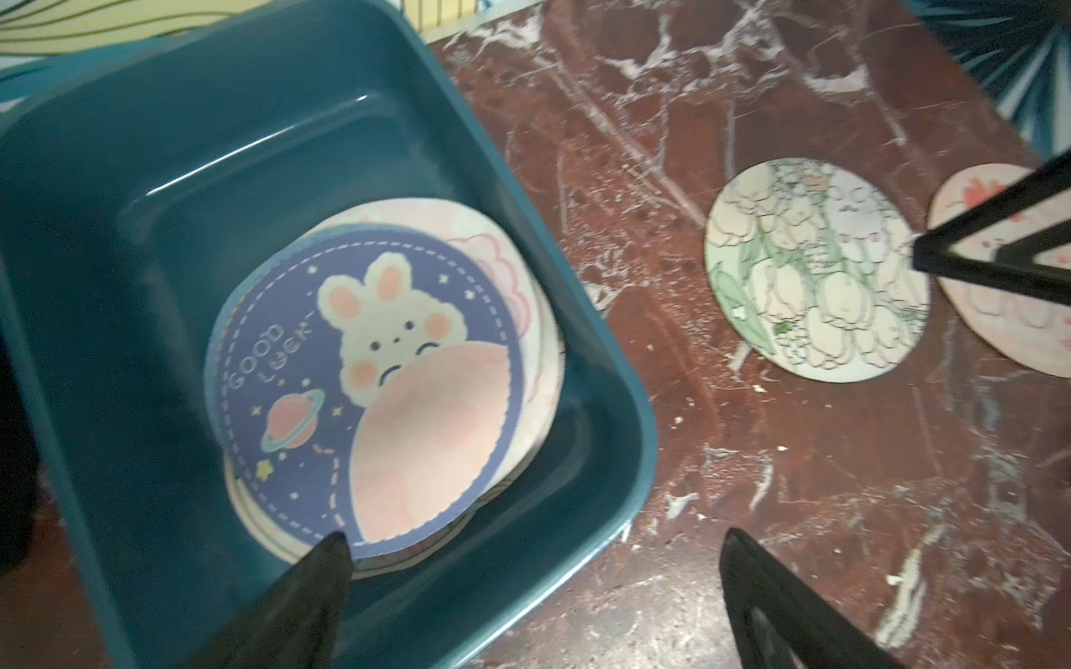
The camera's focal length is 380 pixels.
[request] Can you estimate how wide the blue coaster at 366,372 actually is? In cm, please. Digits only.
[reply] 17.7
[request] I'd like the distance from the camera to the blue coaster at 366,372. In cm, please. Digits only.
[reply] 22.0
